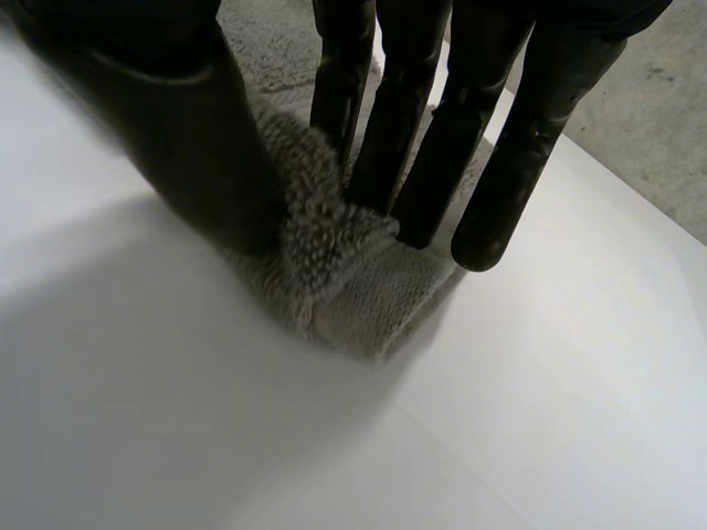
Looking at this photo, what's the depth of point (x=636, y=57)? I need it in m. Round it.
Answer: Estimated at 0.49 m.
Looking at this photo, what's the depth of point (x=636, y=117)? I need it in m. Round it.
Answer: Estimated at 0.51 m.
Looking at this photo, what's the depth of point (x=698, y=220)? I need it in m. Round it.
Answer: Estimated at 0.52 m.
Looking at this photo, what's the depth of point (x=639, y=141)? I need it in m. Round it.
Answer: Estimated at 0.52 m.
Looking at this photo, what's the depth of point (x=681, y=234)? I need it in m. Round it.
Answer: Estimated at 0.52 m.
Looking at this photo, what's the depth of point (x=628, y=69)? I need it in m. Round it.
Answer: Estimated at 0.50 m.
